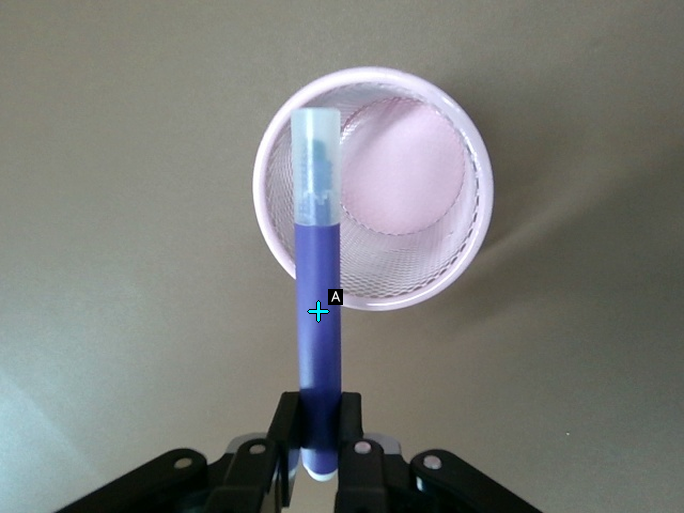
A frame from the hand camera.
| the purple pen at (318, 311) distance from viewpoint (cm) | 14 |
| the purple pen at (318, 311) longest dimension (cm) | 13 |
